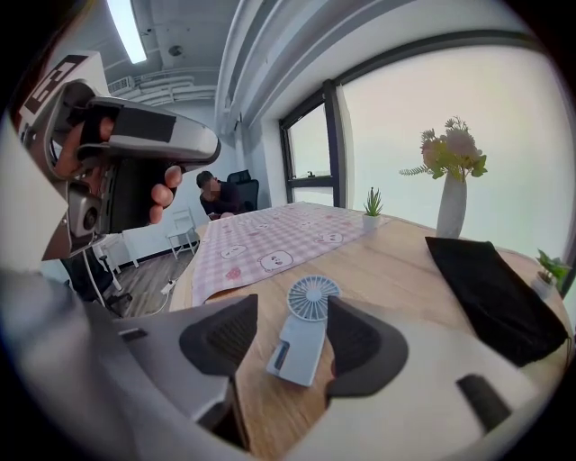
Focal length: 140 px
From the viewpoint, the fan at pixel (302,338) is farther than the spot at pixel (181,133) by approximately 2.1 in.
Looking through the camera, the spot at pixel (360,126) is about 32.5 in away.
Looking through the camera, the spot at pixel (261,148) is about 66.1 in away.
